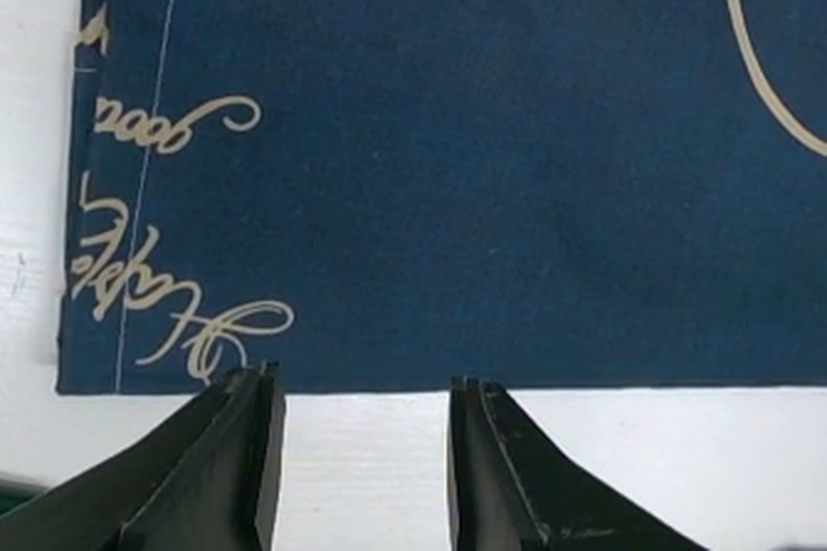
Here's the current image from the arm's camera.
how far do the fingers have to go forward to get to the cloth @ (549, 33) That'd be 7.3 in.
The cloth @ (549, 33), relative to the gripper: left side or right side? Right, I think.
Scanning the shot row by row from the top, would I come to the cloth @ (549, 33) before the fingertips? Yes.
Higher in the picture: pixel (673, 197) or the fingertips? Pixel (673, 197) is higher in the picture.
